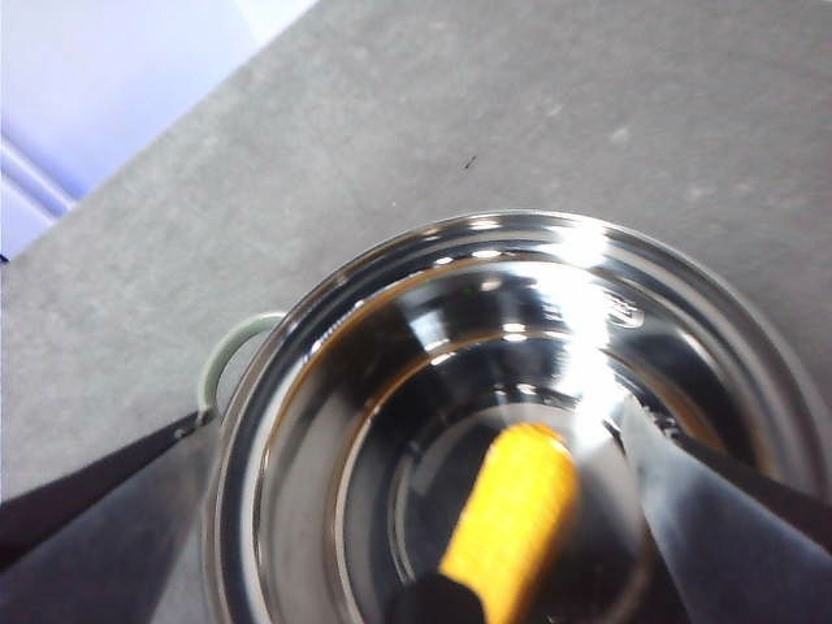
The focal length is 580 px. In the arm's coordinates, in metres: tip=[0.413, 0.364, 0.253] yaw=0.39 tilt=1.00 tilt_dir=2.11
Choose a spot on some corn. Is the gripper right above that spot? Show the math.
Corn: at (514, 520)
Going straight down, the gripper lands at: (500, 559)
Offset right in the picture ≈ 0.007 m
Offset up in the picture ≈ 0.014 m
Picture right, in the arm's axes = (cos(yaw), sin(yaw)) = (cos(0.39), sin(0.39)) = (0.925, 0.380)
Picture up, in the arm's axes = (-sin(yaw), cos(yaw)) = (-0.380, 0.925)
Move = offset right × picture right + offset up × picture up = 0.007 × (0.925, 0.380) + 0.014 × (-0.380, 0.925) = (0.001, 0.016) m
New position = tip + move = (0.413, 0.364) + (0.001, 0.016) = (0.414, 0.380) m
Distance to move = √(0.001² + 0.016²) = 0.016 m
Lined up (within 0.02 m)? 0.016 < 0.02, so yes
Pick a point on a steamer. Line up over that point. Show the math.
Steamer: at (338, 389)
Going straight down, the gripper lands at: (500, 559)
Offset right in the picture ≈ -0.076 m
Offset up in the picture ≈ 0.083 m
Picture right, in the arm's axes = (cos(yaw), sin(yaw)) = (cos(0.39), sin(0.39)) = (0.925, 0.380)
Picture up, in the arm's axes = (-sin(yaw), cos(yaw)) = (-0.380, 0.925)
Move = offset right × picture right + offset up × picture up = -0.076 × (0.925, 0.380) + 0.083 × (-0.380, 0.925) = (-0.102, 0.048) m
New position = tip + move = (0.413, 0.364) + (-0.102, 0.048) = (0.311, 0.412) m
Distance to move = √((-0.102)² + 0.048²) = 0.113 m
Lined up before the move (within 0.02 m)? 0.113 ≥ 0.02, so no
